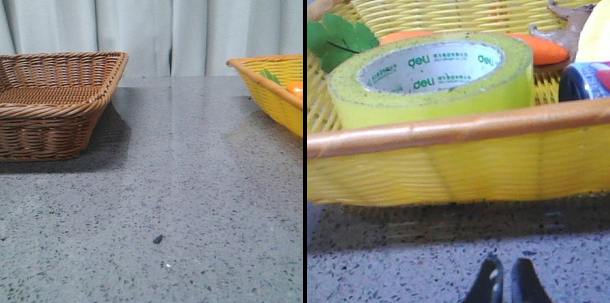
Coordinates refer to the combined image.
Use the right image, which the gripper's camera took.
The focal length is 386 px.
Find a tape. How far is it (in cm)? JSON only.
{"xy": [432, 75], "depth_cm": 25.6}
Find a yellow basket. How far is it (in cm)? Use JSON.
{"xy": [507, 158], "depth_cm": 15.1}
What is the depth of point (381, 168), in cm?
15.5
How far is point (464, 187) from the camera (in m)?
0.17
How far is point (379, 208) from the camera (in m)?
0.21
